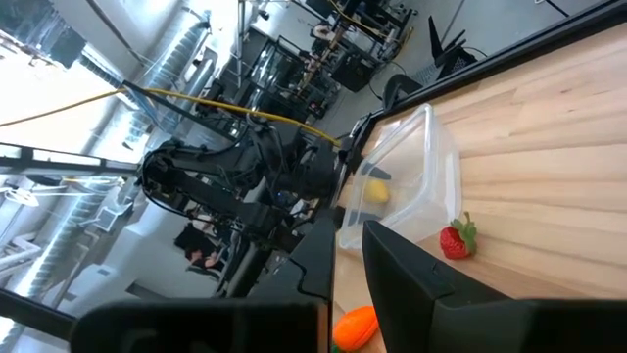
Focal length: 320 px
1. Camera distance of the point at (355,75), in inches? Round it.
Roughly 177 in from the viewpoint.
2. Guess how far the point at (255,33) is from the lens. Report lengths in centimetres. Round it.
Roughly 435 cm from the viewpoint.
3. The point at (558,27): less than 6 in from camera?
No.
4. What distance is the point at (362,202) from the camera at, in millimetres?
Roughly 493 mm from the viewpoint.
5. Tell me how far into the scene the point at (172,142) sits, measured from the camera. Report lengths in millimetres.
635 mm from the camera.
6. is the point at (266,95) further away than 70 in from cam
Yes.
